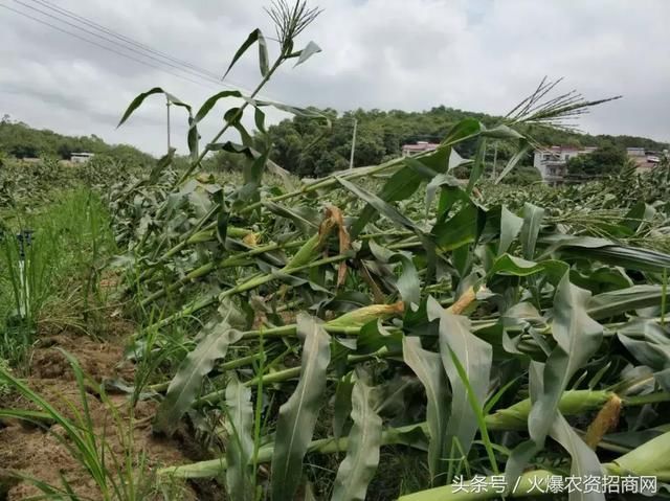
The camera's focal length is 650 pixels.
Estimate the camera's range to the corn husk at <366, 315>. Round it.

1.8 m

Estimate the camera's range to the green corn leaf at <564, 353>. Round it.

1.5 m

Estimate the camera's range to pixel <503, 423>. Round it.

1.5 m

